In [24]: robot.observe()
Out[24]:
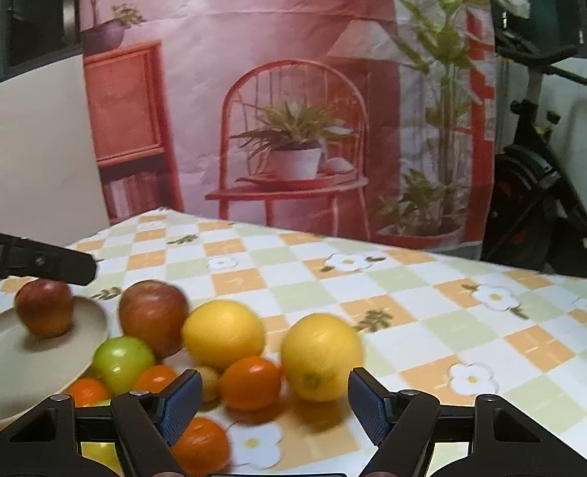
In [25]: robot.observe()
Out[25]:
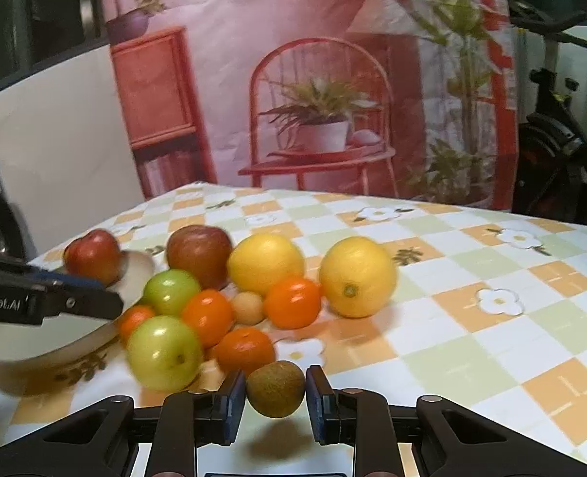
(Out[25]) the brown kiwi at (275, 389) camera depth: 12.9 centimeters.
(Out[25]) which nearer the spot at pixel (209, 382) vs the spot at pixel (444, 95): The spot at pixel (209, 382).
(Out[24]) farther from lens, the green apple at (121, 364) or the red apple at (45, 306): The red apple.
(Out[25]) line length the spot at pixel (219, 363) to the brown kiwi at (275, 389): 8.6 centimeters.
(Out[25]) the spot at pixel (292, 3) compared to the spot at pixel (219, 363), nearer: The spot at pixel (219, 363).
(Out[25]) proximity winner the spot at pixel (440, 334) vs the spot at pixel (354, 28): The spot at pixel (440, 334).
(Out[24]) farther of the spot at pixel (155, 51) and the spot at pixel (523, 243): The spot at pixel (523, 243).
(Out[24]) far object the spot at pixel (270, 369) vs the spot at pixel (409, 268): The spot at pixel (409, 268).
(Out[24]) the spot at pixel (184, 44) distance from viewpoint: 80.3 centimeters.
